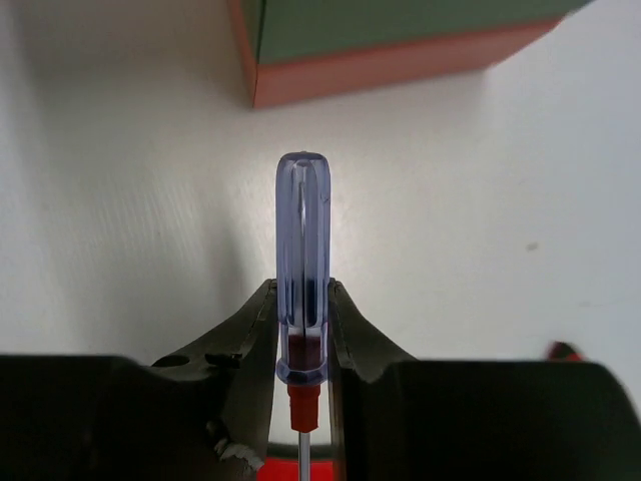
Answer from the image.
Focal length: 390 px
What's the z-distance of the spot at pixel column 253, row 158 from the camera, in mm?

292 millimeters.

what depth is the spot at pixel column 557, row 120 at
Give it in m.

0.354 meters.

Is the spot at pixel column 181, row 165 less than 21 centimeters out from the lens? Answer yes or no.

No.

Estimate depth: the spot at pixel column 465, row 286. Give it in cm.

33.2 centimeters.

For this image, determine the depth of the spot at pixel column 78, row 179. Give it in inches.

10.4 inches.

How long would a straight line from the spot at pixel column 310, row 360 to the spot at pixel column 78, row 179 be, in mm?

226 millimeters.

